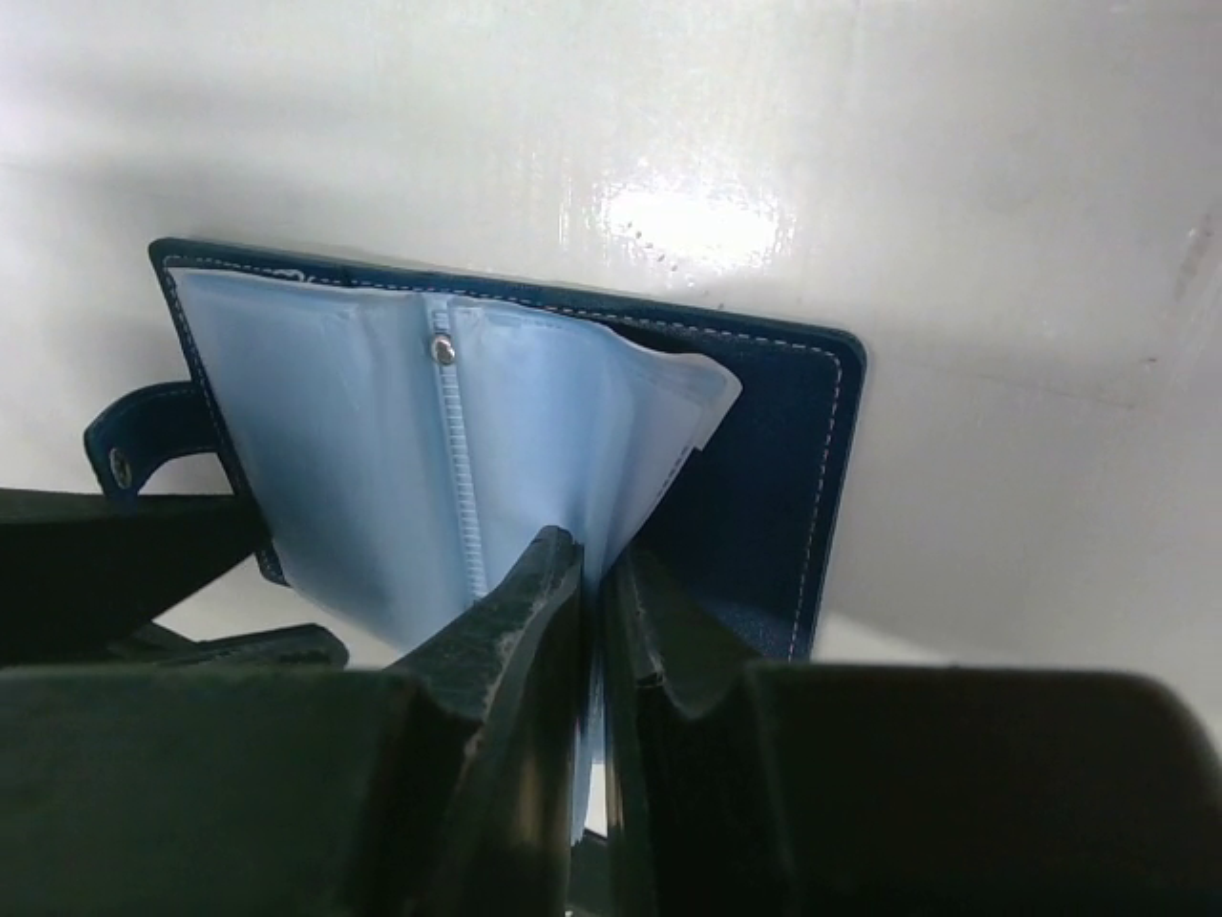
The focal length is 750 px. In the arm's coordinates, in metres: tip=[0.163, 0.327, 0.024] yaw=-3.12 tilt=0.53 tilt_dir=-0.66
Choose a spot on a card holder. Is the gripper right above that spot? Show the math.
Card holder: pixel (739, 526)
Where the gripper would land: (613, 520)
Gap right in the image ≈ 0.027 m
Gap up in the image ≈ 0.009 m
Image right, in the arm's axes = (cos(yaw), sin(yaw)) = (cos(-3.12), sin(-3.12)) = (-1.000, -0.022)
Image up, in the arm's axes = (-sin(yaw), cos(yaw)) = (0.022, -1.000)
Move = gap right × image right + gap up × image up = 0.027 × (-1.000, -0.022) + 0.009 × (0.022, -1.000) = (-0.027, -0.010) m
New position = tip + move = (0.163, 0.327) + (-0.027, -0.010) = (0.136, 0.317) m
Length of the move = √((-0.027)² + (-0.010)²) = 0.029 m
Lined up (within 0.02 m)? 0.029 ≥ 0.02, so no
